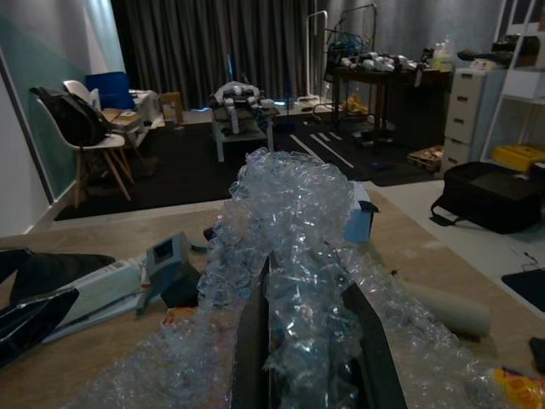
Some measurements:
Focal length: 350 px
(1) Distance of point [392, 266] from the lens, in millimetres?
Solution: ~472 mm
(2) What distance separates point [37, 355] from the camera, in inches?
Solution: ~14.0 in
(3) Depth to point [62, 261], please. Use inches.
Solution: ~17.5 in
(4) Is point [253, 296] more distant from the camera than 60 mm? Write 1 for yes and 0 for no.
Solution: 1
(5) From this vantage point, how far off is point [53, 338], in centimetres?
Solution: ~37.0 cm
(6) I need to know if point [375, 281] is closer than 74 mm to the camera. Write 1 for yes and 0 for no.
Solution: 0
